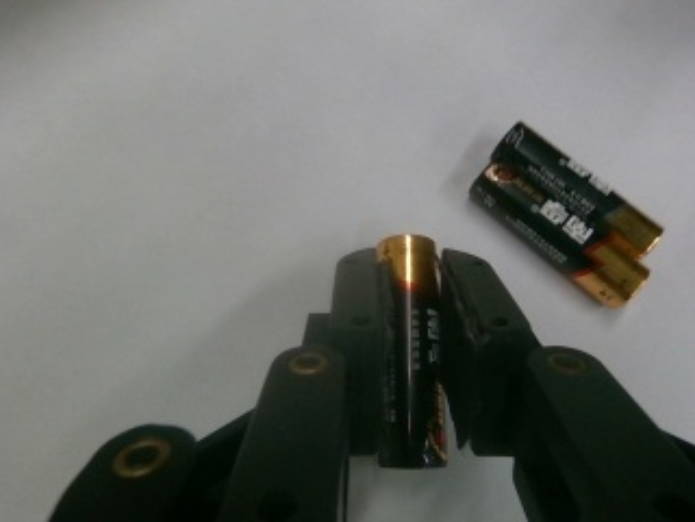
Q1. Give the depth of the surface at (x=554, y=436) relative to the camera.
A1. ~58 millimetres

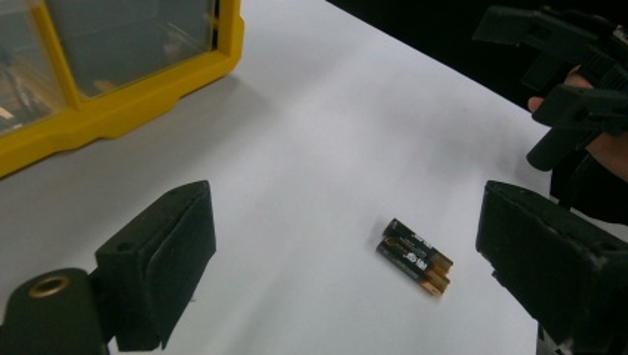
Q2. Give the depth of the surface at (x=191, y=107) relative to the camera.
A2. ~255 millimetres

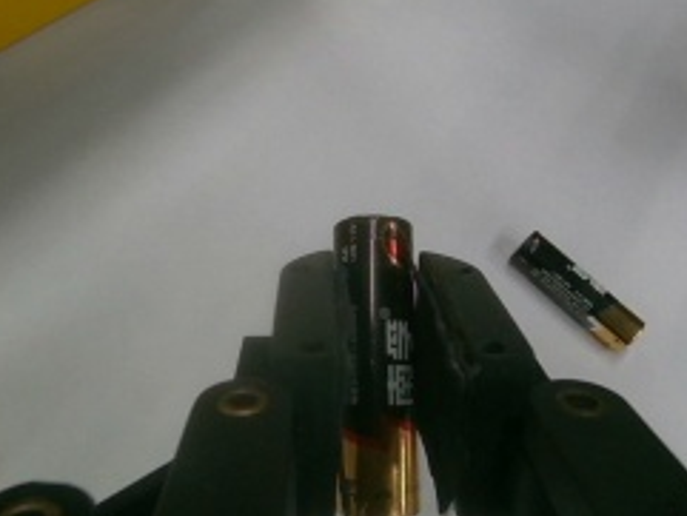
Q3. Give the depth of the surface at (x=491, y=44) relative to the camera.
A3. ~284 millimetres

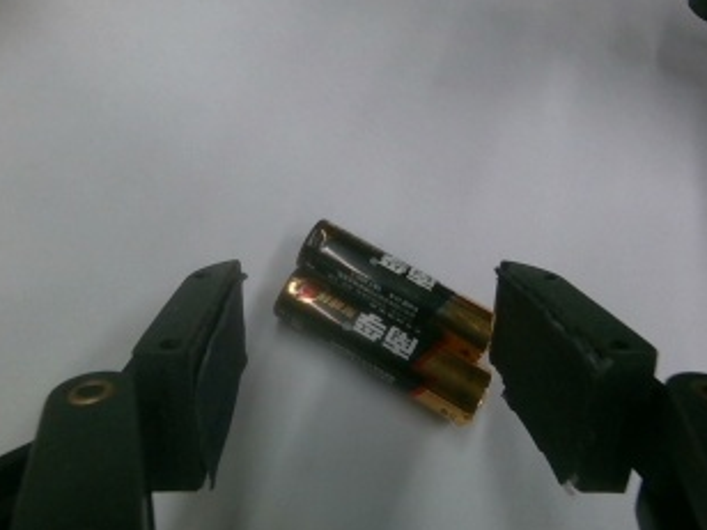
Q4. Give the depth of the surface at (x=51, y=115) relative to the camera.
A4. ~140 millimetres

